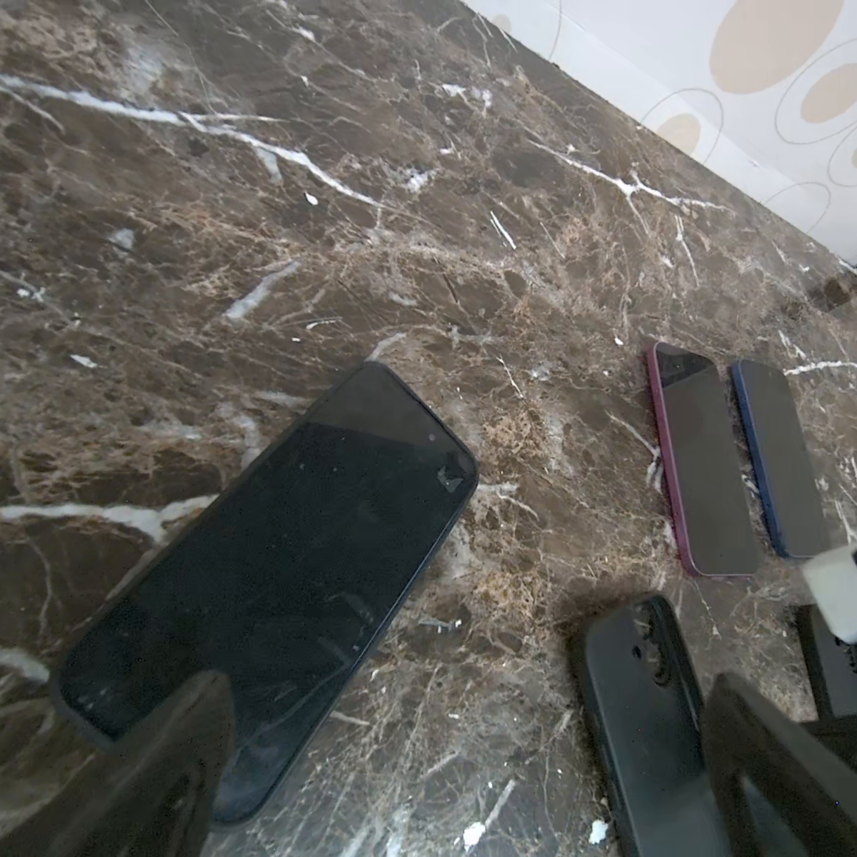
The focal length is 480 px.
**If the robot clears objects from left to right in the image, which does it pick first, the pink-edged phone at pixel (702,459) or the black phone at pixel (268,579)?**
the black phone

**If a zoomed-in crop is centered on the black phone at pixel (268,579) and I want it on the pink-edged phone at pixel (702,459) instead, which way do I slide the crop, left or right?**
right

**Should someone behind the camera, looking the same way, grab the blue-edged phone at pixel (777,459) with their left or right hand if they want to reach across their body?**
left

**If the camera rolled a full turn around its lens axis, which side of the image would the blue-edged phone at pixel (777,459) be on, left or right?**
right

